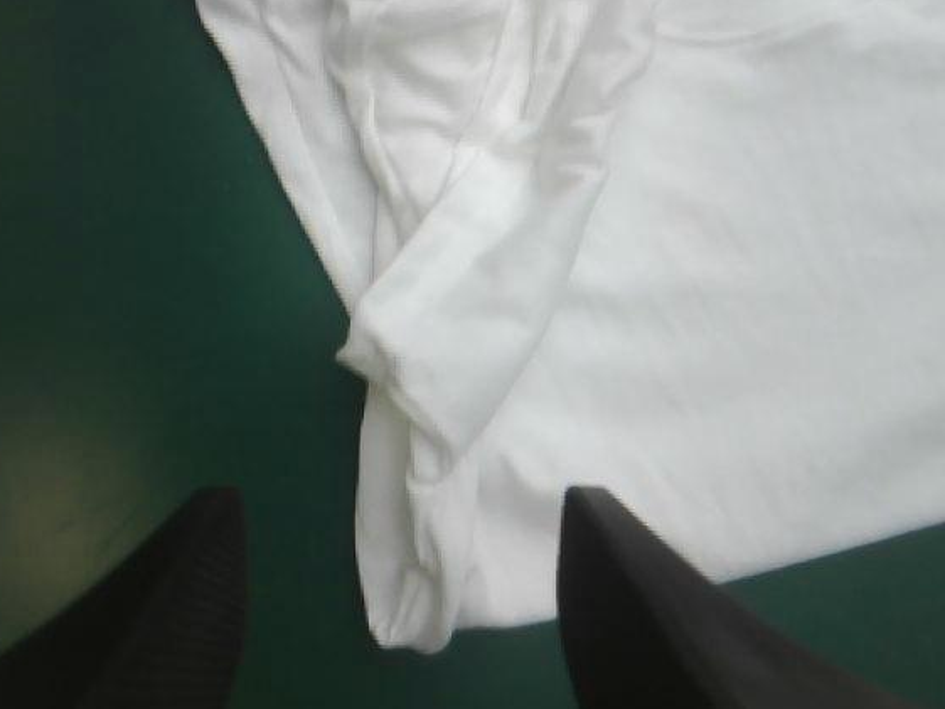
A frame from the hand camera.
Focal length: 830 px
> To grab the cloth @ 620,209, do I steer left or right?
right
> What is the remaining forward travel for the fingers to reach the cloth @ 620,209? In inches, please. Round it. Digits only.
8
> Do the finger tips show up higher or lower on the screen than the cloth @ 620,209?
lower
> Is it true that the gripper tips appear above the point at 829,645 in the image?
yes
